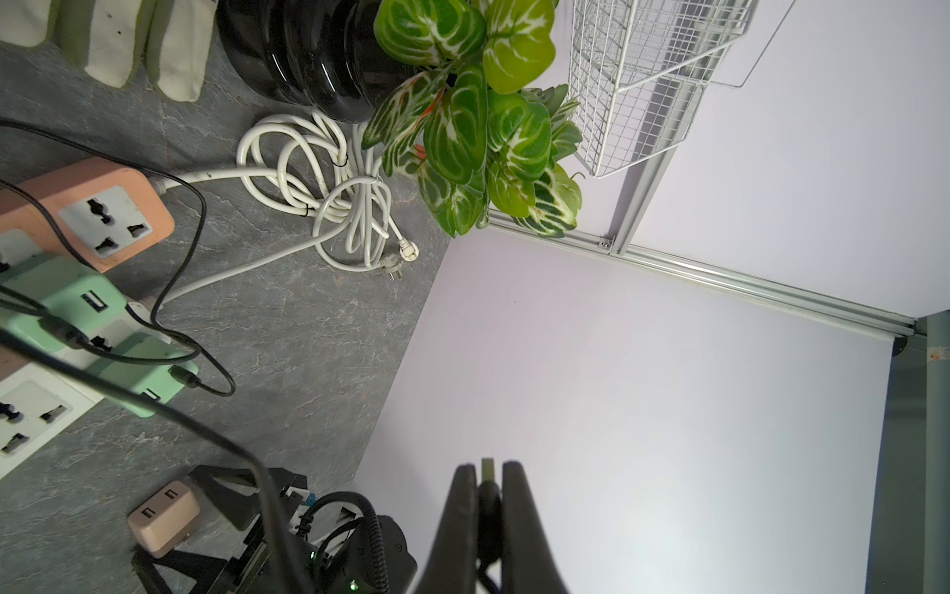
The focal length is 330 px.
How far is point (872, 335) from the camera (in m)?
0.662
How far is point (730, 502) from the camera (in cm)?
63.2
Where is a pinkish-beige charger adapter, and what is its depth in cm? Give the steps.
Location: (163, 520)
Edges: (150, 498), (183, 539)
Size in the image = sqrt((183 - 150)^2 + (539 - 498)^2) = 53 px
Actual size: about 5.0 cm
Depth = focal length * actual size / size in the image = 330 * 5.0 / 53 = 31.1 cm
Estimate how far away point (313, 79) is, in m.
0.254
